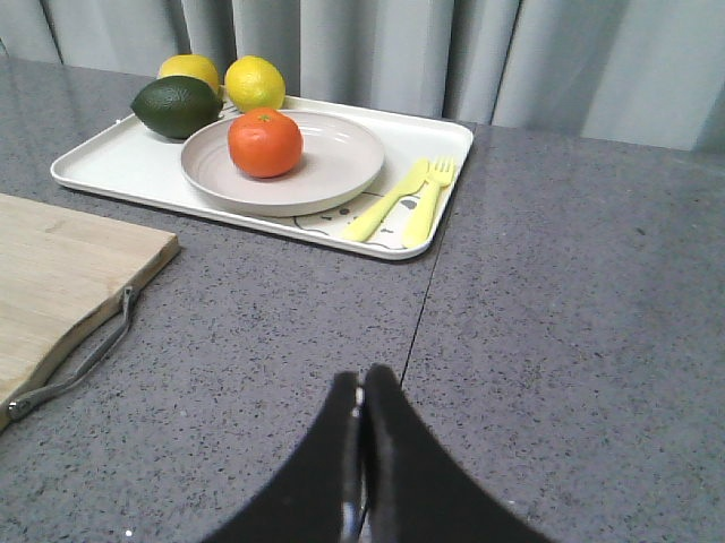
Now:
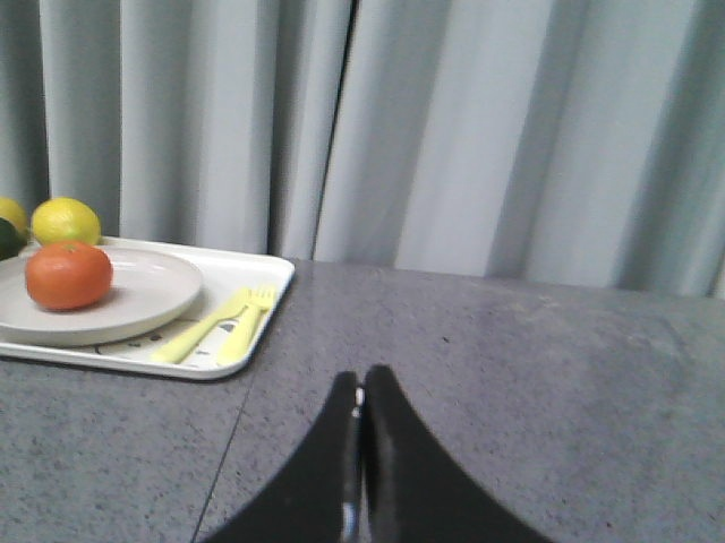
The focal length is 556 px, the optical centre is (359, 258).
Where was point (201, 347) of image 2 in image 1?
[385, 225]
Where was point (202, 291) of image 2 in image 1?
[383, 162]
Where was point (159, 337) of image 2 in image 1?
[347, 211]
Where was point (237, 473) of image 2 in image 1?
[425, 359]
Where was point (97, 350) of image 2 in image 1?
[296, 221]
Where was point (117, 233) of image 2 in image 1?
[298, 92]
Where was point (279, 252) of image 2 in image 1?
[456, 114]
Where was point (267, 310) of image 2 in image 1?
[447, 187]
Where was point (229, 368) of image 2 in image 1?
[413, 251]
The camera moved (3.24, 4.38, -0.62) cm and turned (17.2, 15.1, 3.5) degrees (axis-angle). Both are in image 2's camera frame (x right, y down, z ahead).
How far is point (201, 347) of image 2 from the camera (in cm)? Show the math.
Match in image 1: (385, 225)
Lens distortion: small
Without the rotation = (385, 225) rotated by (-17.2, -15.1, -3.5) degrees = (237, 400)
Disparity in y = 400 − 347 = 53 px
Pixels from centre = 400 − 258 = 142 px
Depth = (focal length × move down − pixels from centre × move ahead) / disparity = (556 × 4.38 − 142 × (-0.62)) / 53 = (2435.28 − (-88.04)) / 53 = 2523.32 / 53 = 47.6 cm
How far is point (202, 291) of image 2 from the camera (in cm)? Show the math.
Match in image 1: (383, 162)
Lens distortion: small
Without the rotation = (383, 162) rotated by (-17.2, -15.1, -3.5) degrees = (233, 334)
Disparity in y = 334 − 291 = 43 px
Pixels from centre = 334 − 258 = 76 px
Depth = (focal length × move down − pixels from centre × move ahead) / disparity = (556 × 4.38 − 76 × (-0.62)) / 43 = (2435.28 − (-47.12)) / 43 = 2482.4 / 43 = 57.7 cm
